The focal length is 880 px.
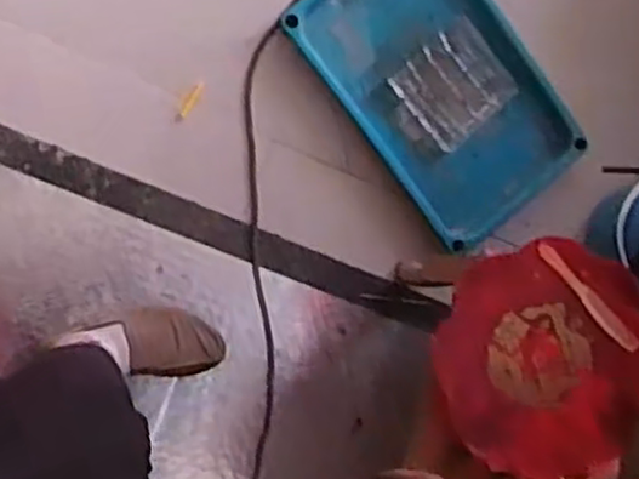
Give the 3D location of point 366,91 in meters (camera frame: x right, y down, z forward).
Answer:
(0.068, -0.213, 1.260)

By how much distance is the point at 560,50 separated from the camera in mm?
1355

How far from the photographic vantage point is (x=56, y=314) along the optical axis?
1202 mm

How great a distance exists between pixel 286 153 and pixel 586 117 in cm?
48.3

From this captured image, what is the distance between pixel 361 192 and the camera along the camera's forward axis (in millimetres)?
1269

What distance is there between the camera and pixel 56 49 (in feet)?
3.90

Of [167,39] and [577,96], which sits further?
[577,96]

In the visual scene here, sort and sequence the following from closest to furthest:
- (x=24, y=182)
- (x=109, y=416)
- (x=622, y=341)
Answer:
(x=109, y=416) < (x=622, y=341) < (x=24, y=182)

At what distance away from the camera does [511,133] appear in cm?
127.4

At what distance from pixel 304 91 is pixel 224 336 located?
1.209 ft

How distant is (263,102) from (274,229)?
0.597 feet

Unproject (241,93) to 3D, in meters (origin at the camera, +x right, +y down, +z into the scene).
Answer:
(-0.109, -0.206, 1.234)

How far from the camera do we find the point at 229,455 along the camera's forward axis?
1.26 meters

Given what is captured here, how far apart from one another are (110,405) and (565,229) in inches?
29.12

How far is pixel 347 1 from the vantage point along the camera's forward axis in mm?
1248

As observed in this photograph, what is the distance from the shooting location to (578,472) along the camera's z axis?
3.374ft

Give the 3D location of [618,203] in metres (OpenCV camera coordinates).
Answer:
(0.415, -0.051, 1.210)

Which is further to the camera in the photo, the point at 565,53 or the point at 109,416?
the point at 565,53

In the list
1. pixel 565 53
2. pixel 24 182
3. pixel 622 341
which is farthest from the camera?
pixel 565 53

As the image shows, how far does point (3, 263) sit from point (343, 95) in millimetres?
523

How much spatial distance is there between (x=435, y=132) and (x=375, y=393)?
39.1 centimetres

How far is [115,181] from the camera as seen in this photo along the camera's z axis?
3.990 feet

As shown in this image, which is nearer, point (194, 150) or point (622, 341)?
point (622, 341)
